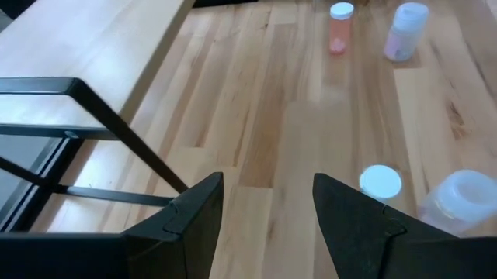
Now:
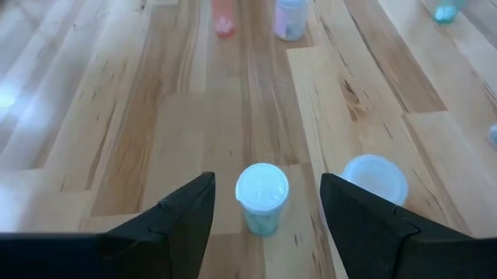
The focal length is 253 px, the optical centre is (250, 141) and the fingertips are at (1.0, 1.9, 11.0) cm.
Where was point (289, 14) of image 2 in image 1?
[401, 39]
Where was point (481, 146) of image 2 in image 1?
out of view
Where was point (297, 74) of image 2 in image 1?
[402, 92]
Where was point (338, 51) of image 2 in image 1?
[447, 73]
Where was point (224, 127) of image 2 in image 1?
[336, 133]
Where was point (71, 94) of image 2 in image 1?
[217, 95]
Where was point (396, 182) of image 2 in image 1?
[494, 197]
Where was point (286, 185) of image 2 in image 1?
[399, 184]
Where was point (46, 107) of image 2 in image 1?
[201, 103]
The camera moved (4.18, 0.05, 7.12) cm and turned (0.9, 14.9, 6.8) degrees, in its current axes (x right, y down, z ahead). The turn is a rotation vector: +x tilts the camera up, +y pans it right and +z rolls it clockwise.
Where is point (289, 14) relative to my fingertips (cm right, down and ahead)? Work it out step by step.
Same point in image 1: (401, 39)
Lens distortion: small
With the camera's turn undone = (401, 39) rotated by (-0.9, -14.9, -6.8) degrees = (311, 42)
Shift in y = 42 - 14 = 28 px
Pixels from centre = 42 - 141 = -99 px
Depth = (focal length * move down - pixels from centre * move ahead) / shift = (253 * 0.05 - (-99) * 7.12) / 28 = (12.65 - (-704.88)) / 28 = 717.53 / 28 = 25.6 cm
Right of the camera: about 4.0 cm
Down from the camera: about -13.0 cm
Offset = (right, down, depth) - fingertips = (4.0, -13.0, 25.6) - (1.0, 1.9, 11.0) = (3.0, -14.9, 14.6) cm
Would the fingertips close on that exact spot? no
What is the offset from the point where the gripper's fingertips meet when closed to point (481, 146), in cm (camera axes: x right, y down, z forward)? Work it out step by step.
Same point in image 1: out of view, so can't triangulate
Estimated depth: about 20.1 cm
Right of the camera: about 18.7 cm
Down from the camera: about 0.4 cm
Offset = (right, down, depth) - fingertips = (18.7, 0.4, 20.1) - (1.0, 1.9, 11.0) = (17.7, -1.5, 9.1) cm
Would the fingertips close on that exact spot? no
